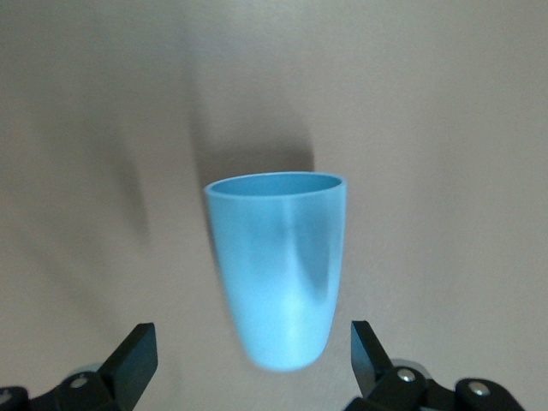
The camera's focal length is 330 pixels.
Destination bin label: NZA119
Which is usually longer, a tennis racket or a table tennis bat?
A tennis racket is usually longer than a table tennis bat.

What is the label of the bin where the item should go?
The item should go to the bin labelled NZA119.

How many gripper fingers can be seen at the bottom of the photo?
There are two gripper fingers in view.

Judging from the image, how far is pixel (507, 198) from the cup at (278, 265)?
Roughly 18.1 centimeters.

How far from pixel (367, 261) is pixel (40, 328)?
Approximately 22.3 centimeters.

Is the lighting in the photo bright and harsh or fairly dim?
Fairly dim, with soft shadows.

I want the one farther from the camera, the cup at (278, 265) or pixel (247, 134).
Farther: pixel (247, 134)

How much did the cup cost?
The photo can't show what the cup cost.

